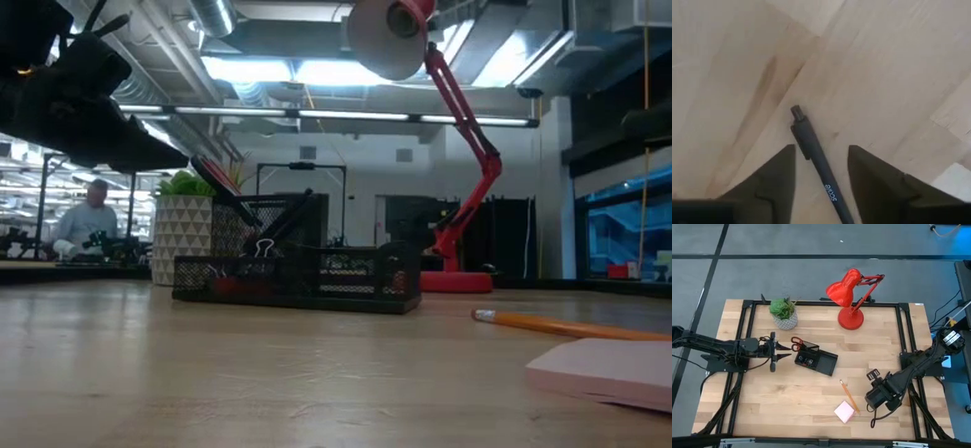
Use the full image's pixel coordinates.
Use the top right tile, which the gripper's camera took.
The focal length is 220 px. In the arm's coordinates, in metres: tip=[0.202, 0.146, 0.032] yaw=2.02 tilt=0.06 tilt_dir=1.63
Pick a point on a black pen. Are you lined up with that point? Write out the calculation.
Black pen: pixel (821, 168)
Where the gripper would land: (811, 128)
Gap right in the image ≈ 0.009 m
Gap up in the image ≈ -0.032 m
Image right, in the arm's axes = (cos(yaw), sin(yaw)) = (cos(2.02), sin(2.02)) = (-0.434, 0.901)
Image up, in the arm's axes = (-sin(yaw), cos(yaw)) = (-0.901, -0.434)
Move = gap right · image right + gap up · image up = 0.009 · (-0.434, 0.901) + (-0.032) · (-0.901, -0.434) = (0.025, 0.022) m
Target = tip + move = (0.202, 0.146) + (0.025, 0.022) = (0.227, 0.168) m
Length of the move = √(0.025² + 0.022²) = 0.033 m
Lined up (within 0.02 m)? 0.033 ≥ 0.02, so no
